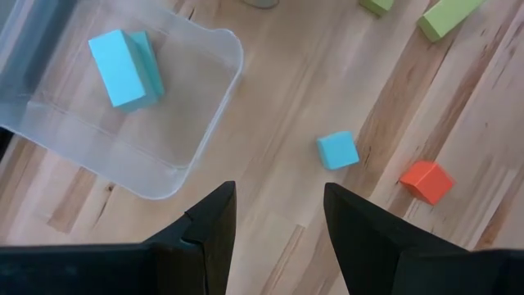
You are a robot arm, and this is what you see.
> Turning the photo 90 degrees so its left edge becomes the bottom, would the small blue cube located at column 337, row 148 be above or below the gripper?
Above.
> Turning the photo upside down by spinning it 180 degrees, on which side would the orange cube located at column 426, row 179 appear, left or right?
Left.
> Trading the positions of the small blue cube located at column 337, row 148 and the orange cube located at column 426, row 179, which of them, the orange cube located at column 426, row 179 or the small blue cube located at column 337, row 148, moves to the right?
The small blue cube.
